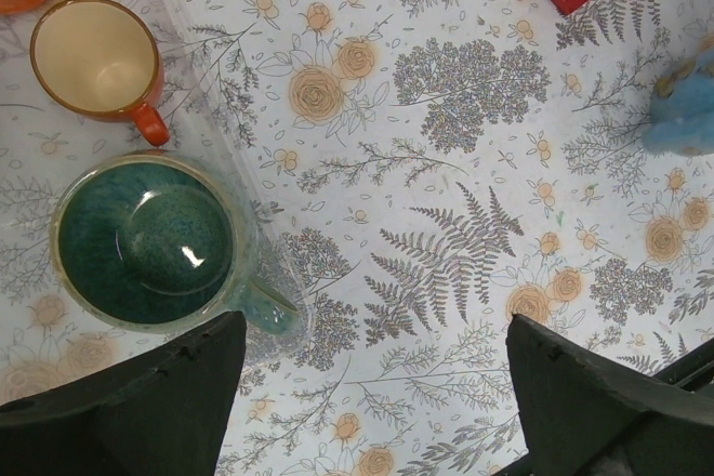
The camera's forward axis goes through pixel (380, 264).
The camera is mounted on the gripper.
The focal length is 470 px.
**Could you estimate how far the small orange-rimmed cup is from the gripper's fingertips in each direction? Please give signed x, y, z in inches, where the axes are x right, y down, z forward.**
[-6.2, -5.4, 4.4]

